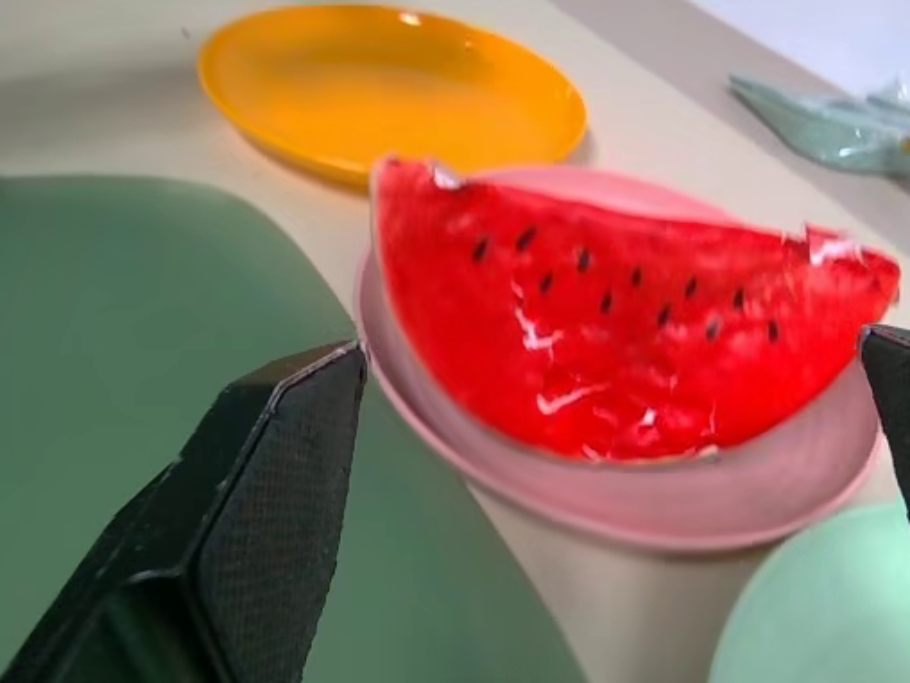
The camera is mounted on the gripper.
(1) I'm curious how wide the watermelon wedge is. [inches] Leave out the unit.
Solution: 3.1
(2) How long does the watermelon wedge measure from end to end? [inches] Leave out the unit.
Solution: 5.8
